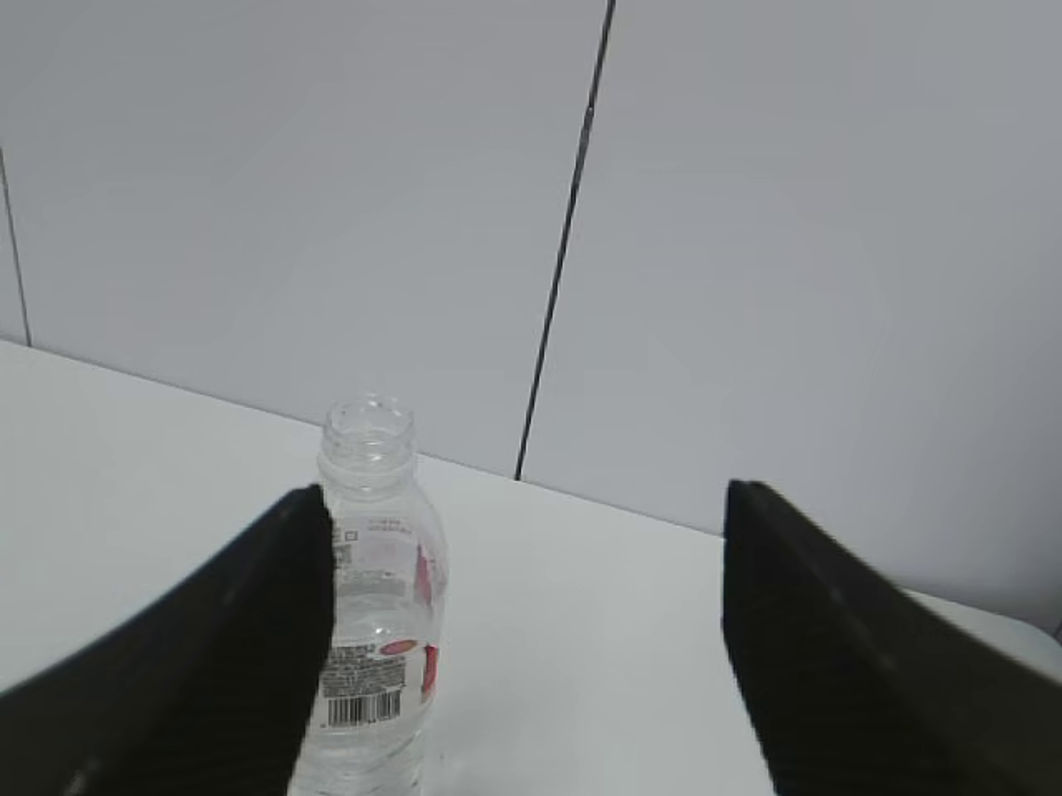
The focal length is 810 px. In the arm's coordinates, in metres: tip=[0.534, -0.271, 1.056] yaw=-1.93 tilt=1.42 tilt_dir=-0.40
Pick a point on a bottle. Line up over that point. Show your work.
Bottle: at (374, 630)
Spot straight below the gripper: below the picture
Error right in the picture ~ -0.014 m
Error up in the picture ~ 0.091 m
Picture right, in the arm's axes = (cos(yaw), sin(yaw)) = (cos(-1.93), sin(-1.93)) = (-0.352, -0.936)
Picture up, in the arm's axes = (-sin(yaw), cos(yaw)) = (0.936, -0.352)
Move = error right * picture right + error up * picture up = -0.014 * (-0.352, -0.936) + 0.091 * (0.936, -0.352) = (0.090, -0.019) m
Target = tip + move = (0.534, -0.271) + (0.090, -0.019) = (0.624, -0.290) m
Length of the move = sqrt(0.090**2 + (-0.019)**2) = 0.092 m
Lined up to begin with (within 0.02 m)? 0.092 >= 0.02, so no
